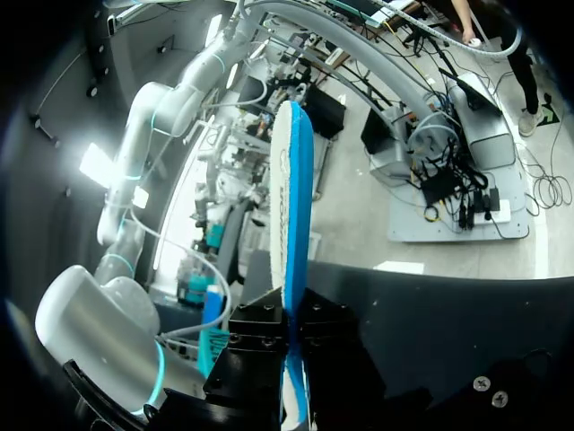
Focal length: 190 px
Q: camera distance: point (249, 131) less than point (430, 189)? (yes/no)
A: No
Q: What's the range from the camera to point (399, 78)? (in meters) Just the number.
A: 0.49
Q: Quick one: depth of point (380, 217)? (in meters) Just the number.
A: 1.15
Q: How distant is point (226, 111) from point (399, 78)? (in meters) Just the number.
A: 5.50
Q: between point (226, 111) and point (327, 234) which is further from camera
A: point (226, 111)
